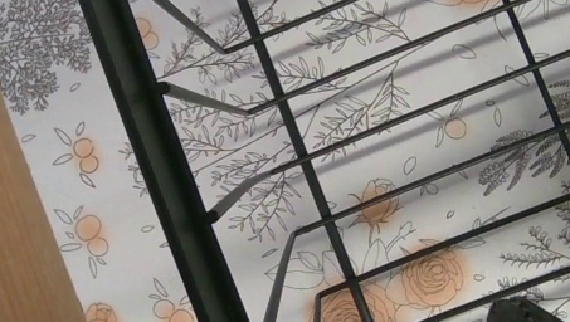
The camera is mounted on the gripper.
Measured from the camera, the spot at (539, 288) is 0.240 metres away.
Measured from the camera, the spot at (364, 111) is 0.242 metres away.
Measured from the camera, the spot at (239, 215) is 0.248 metres away.
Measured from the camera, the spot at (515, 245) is 0.240 metres away.
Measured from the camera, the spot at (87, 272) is 0.253 metres away.
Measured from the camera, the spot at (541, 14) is 0.236 metres away.
